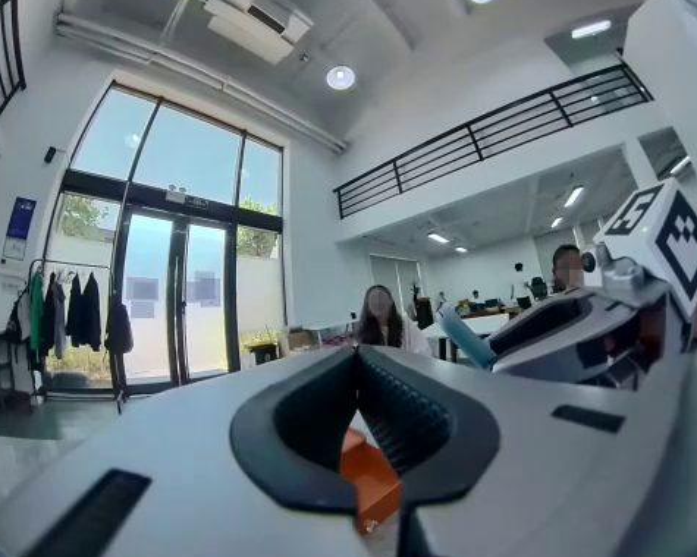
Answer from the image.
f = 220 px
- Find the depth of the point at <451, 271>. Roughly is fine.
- 25 ft
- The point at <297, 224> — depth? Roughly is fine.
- 13 ft
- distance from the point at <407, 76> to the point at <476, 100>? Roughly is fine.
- 6 ft
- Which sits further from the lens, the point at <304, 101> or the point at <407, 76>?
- the point at <304, 101>
